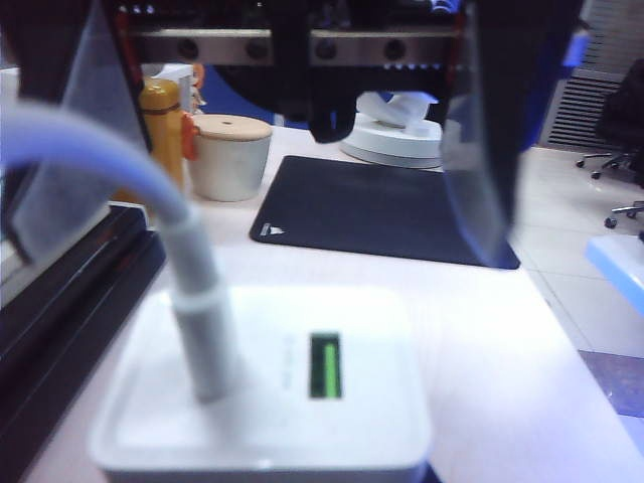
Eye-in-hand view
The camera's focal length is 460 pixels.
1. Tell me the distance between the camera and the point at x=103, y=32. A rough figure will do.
12 cm
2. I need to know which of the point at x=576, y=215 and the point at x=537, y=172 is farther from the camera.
the point at x=537, y=172
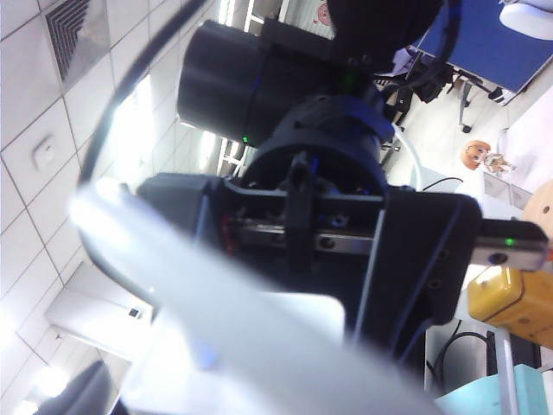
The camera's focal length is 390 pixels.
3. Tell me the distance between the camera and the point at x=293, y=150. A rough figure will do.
17 cm
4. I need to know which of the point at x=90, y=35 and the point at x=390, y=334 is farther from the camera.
the point at x=90, y=35
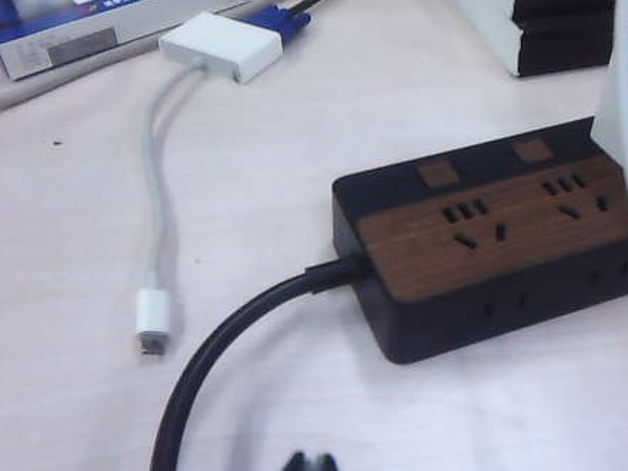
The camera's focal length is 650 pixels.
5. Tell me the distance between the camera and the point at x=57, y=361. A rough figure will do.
24 cm
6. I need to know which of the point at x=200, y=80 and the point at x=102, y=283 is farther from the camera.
the point at x=200, y=80
